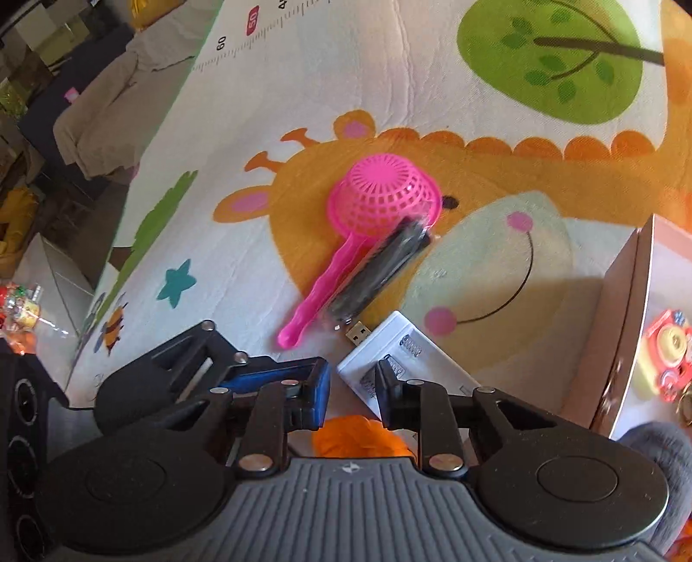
measured depth of the surface at 575,350	0.147 metres
measured depth of the surface at 103,331	0.271 metres
measured depth of the surface at 98,261	1.264 metres
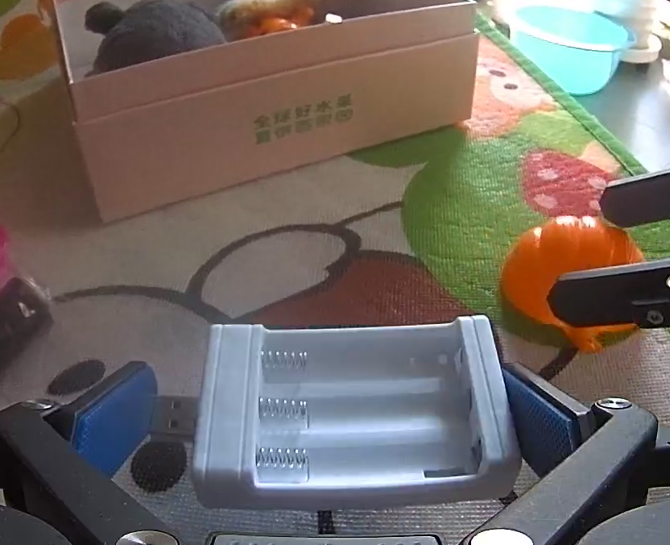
measured depth of the surface at 52,50	0.393 metres
measured depth of the surface at 474,141	0.302 metres
measured depth of the surface at 528,388	0.121 metres
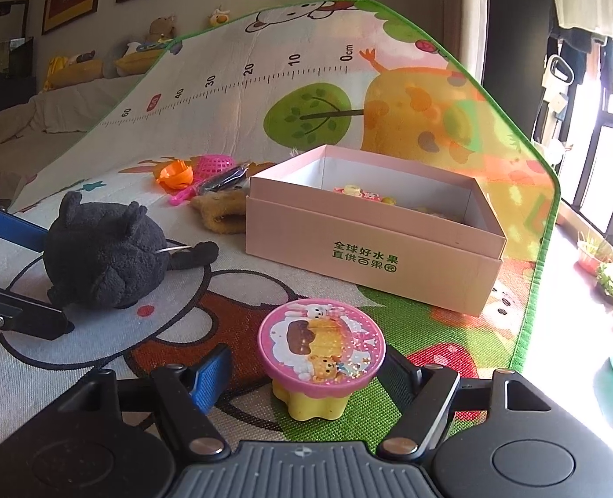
measured depth of the surface at 440,389	0.076 metres
measured depth of the surface at 392,286	0.235 metres
measured depth of the surface at 94,243	0.160 metres
